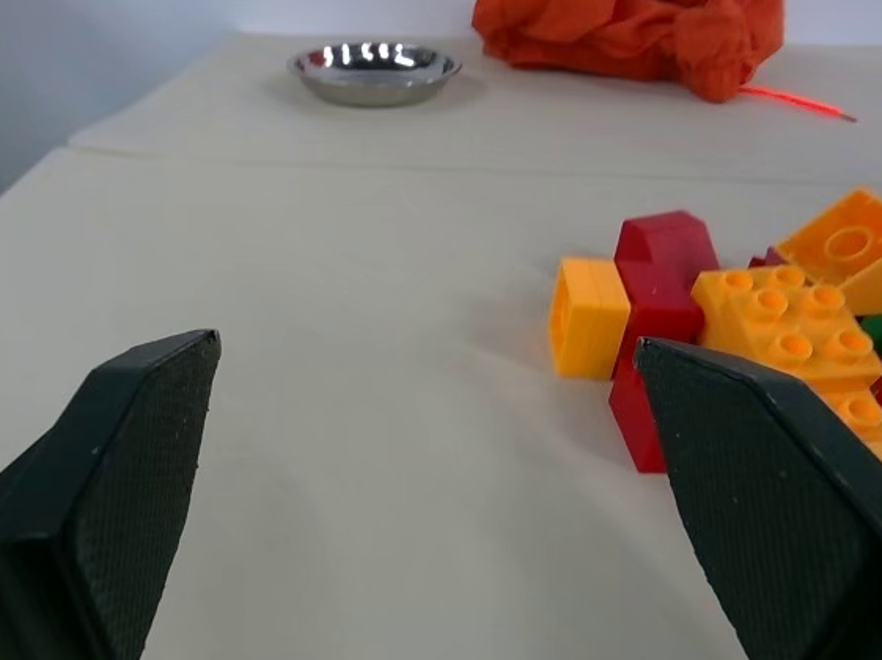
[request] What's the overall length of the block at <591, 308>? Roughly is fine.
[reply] 4 cm
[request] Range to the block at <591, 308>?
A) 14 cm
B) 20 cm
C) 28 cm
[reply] B)
